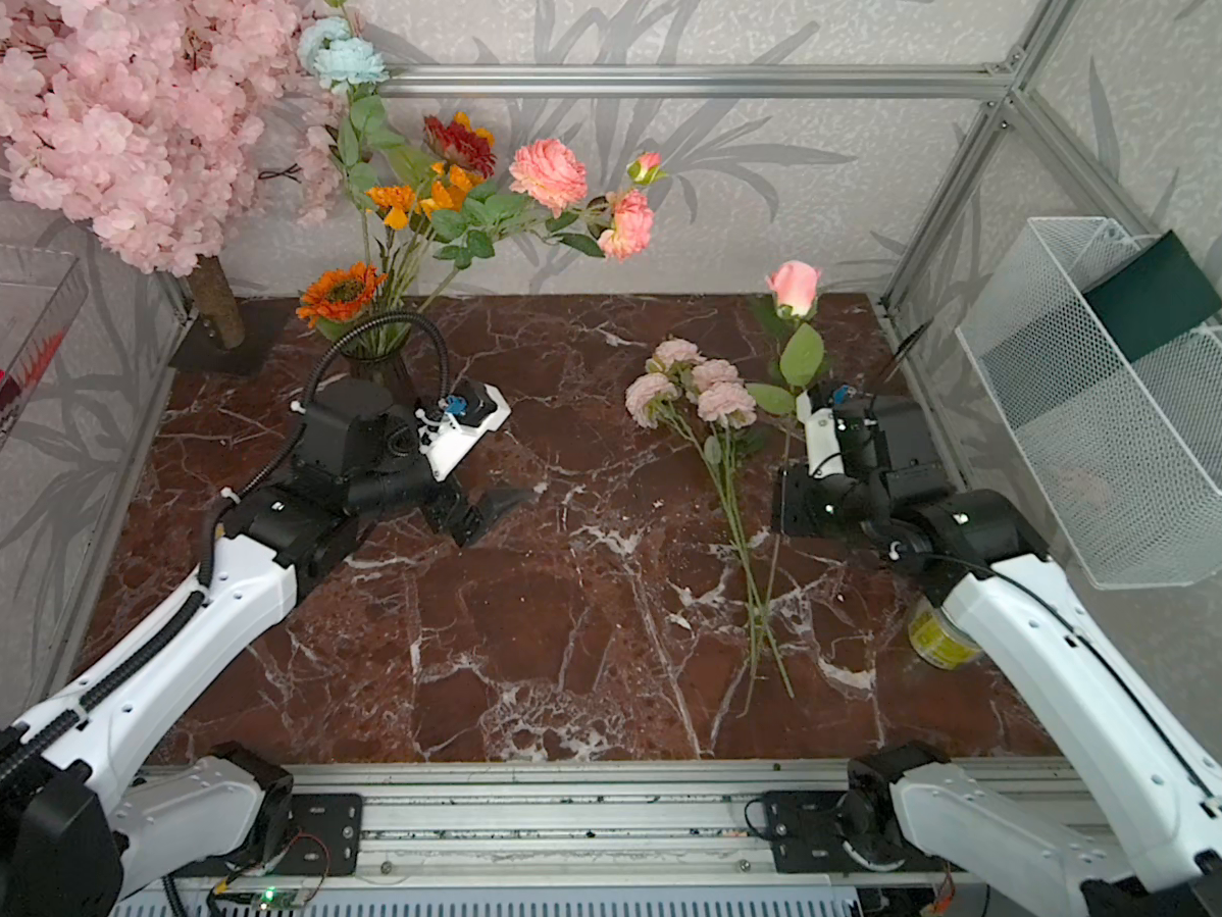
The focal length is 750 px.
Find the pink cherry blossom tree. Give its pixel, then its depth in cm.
(170, 107), 80.7 cm
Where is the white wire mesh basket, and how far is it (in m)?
(1180, 472), 0.613 m
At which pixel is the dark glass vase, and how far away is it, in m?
(367, 381), 0.637 m
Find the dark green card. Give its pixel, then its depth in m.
(1159, 295), 0.733 m
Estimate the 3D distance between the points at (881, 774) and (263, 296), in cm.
105.0
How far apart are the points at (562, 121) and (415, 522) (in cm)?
57.9
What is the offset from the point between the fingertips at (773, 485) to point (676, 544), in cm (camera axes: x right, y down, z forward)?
-6.8, 10.1, 15.7
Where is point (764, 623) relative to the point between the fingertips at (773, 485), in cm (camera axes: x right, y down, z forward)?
2.0, 17.8, 8.6
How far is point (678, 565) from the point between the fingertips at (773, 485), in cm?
19.9
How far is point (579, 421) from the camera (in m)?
1.081
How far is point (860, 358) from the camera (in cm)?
115.9
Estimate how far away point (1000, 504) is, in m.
0.537
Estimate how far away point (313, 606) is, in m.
0.909
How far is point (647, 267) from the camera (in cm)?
123.4
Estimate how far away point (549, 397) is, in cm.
110.9
